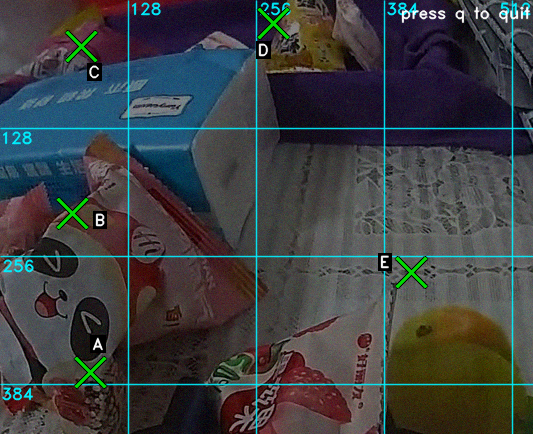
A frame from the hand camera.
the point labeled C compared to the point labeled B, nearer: the point labeled B
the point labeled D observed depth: 394 millimeters
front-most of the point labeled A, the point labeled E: the point labeled A
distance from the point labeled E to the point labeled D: 302 millimeters
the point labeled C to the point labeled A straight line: 257 millimeters
